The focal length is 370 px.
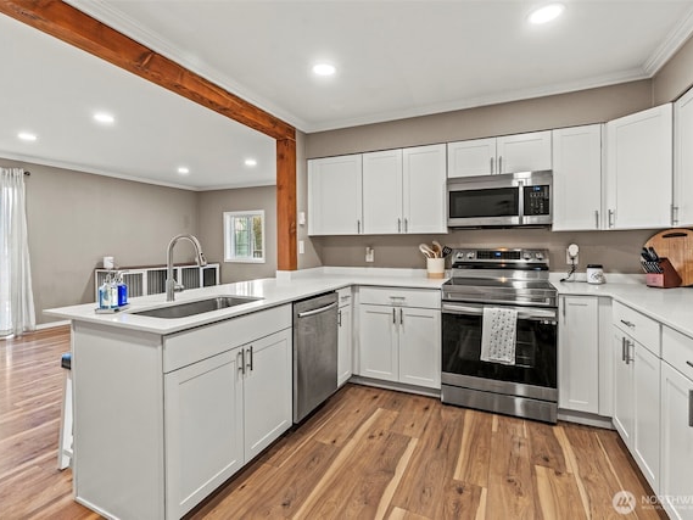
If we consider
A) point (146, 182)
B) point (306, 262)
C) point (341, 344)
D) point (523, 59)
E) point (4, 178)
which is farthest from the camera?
point (146, 182)

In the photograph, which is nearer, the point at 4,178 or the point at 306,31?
the point at 306,31

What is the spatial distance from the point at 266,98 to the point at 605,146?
104 inches

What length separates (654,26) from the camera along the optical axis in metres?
2.18

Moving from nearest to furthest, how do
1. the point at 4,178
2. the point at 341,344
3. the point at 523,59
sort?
the point at 523,59, the point at 341,344, the point at 4,178

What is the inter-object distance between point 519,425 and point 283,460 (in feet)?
5.26

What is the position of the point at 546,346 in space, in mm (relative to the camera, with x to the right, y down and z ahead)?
(1353, 587, 2557)

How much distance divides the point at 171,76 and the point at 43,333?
4.77m

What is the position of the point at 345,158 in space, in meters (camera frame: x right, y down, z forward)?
(-0.02, -1.00, 3.67)

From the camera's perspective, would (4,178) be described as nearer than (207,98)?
No

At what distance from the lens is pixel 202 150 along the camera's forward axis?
4874 mm

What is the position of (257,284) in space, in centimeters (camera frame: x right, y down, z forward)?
(-75, 20, 308)

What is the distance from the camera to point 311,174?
3.84m

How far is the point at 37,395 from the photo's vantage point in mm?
2991

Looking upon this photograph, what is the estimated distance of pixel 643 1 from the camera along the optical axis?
1962mm

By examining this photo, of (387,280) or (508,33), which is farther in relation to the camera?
(387,280)

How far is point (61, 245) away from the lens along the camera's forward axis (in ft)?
18.1

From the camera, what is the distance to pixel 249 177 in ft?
22.3

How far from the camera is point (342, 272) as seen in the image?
3.97 metres

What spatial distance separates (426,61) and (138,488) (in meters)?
2.89

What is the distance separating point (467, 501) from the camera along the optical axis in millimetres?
1811

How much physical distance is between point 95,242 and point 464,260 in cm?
588

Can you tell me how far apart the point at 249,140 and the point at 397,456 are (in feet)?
12.3
